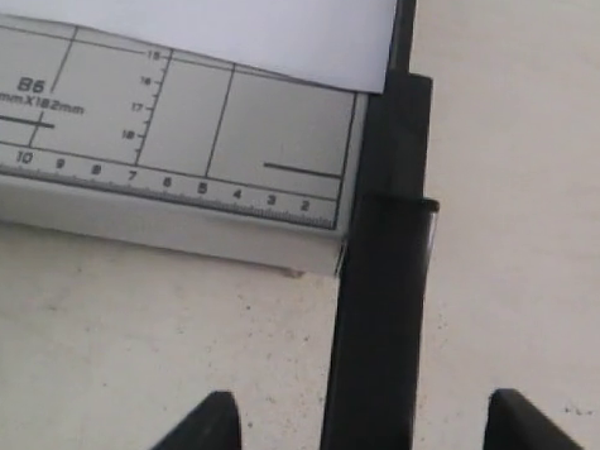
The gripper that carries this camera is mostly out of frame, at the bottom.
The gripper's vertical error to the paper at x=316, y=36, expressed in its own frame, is 0.071 m up.
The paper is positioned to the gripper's left.
